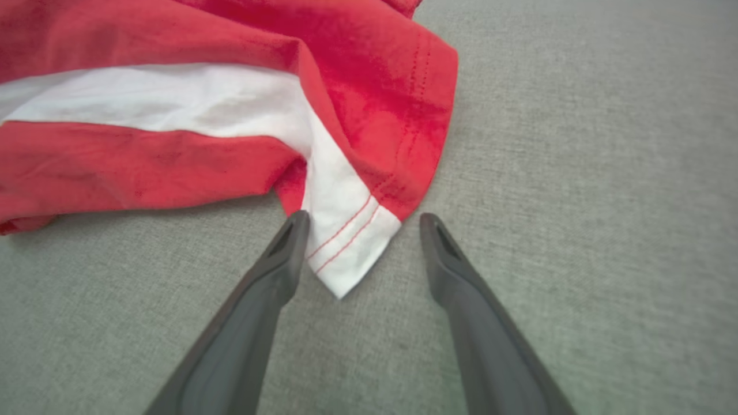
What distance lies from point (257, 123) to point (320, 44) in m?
0.045

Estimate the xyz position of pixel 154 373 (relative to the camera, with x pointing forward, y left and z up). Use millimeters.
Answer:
(93, 73, -59)

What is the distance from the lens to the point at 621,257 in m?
0.089

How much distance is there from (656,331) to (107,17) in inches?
9.27

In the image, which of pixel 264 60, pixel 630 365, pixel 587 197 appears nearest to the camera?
pixel 630 365

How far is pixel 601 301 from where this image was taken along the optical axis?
3.25 inches

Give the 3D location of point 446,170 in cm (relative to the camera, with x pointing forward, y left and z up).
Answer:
(11.9, -3.3, 1.3)

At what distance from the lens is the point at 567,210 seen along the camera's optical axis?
100mm

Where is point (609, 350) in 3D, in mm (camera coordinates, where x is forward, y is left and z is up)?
(76, -68, -42)

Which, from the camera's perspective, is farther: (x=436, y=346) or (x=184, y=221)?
(x=184, y=221)

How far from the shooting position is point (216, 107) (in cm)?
11.9

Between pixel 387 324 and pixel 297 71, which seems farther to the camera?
pixel 297 71

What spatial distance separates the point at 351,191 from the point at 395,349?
2.09 inches

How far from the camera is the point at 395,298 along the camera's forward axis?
0.305 ft

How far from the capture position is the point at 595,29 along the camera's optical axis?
17.7cm

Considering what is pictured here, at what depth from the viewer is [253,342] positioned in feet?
0.206

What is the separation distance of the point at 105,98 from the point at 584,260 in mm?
203

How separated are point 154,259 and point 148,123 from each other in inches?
2.38

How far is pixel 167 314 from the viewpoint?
104 mm

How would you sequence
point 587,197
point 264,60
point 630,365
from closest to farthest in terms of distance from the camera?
point 630,365, point 587,197, point 264,60

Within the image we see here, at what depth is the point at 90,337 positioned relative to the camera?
0.104 metres

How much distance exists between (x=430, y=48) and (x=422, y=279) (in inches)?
3.67
